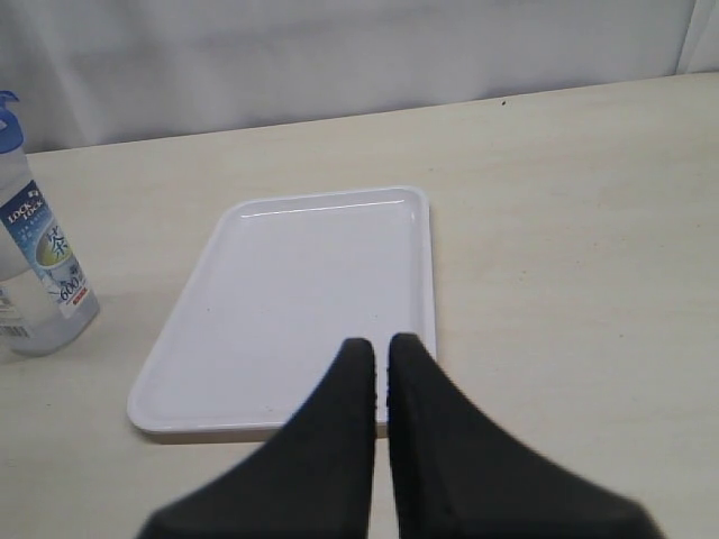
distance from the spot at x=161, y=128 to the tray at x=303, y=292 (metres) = 0.424
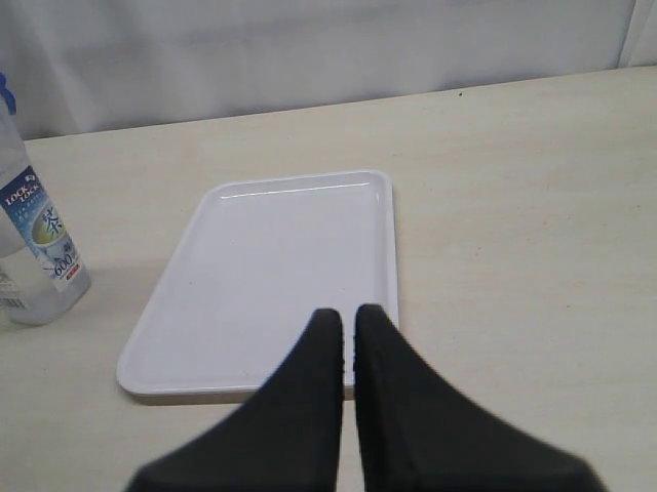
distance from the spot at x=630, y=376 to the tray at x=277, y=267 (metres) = 0.264
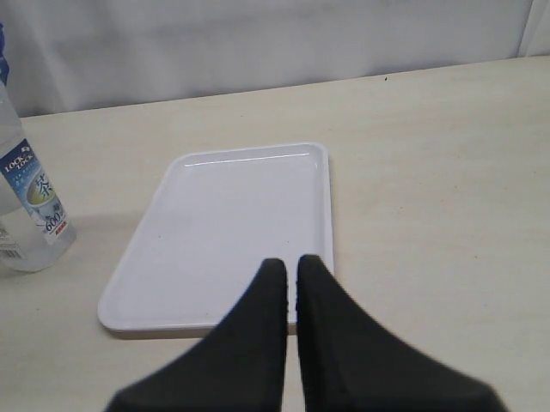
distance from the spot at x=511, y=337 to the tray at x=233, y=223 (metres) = 0.257
